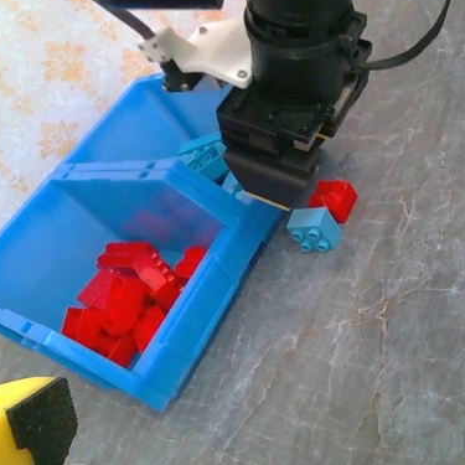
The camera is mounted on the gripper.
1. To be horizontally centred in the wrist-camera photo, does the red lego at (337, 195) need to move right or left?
left
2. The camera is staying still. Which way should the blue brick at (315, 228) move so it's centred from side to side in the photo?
left
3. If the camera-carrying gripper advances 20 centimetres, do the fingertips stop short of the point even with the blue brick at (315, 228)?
yep
